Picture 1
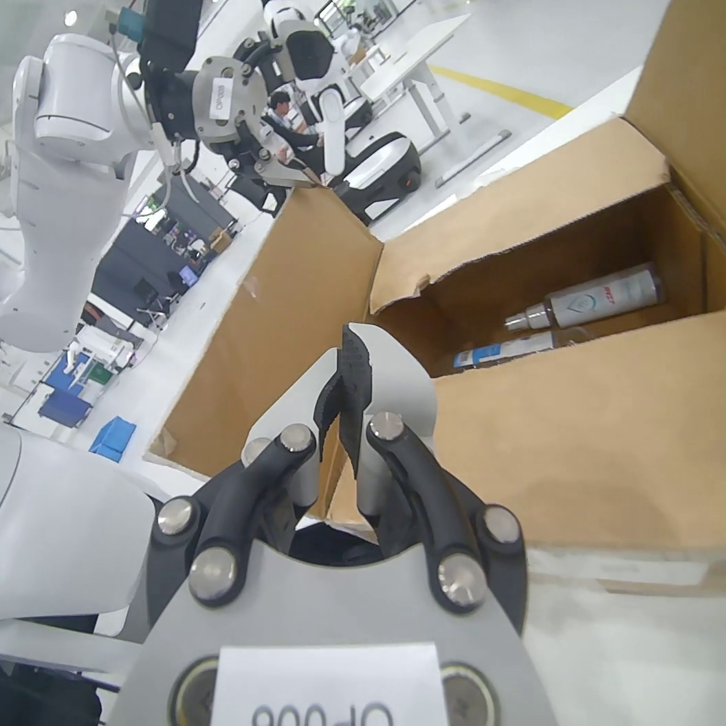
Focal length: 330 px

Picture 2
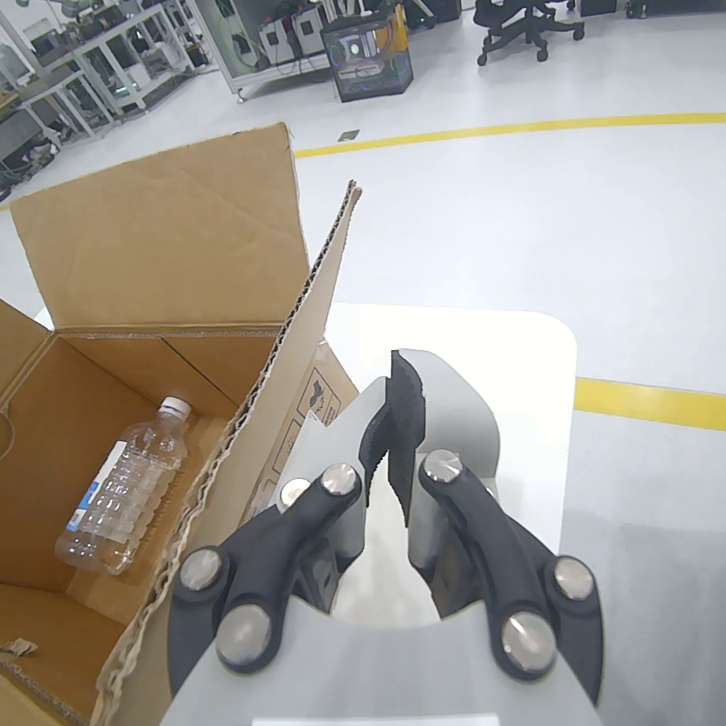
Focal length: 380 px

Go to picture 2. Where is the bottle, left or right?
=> left
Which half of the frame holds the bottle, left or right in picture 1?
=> right
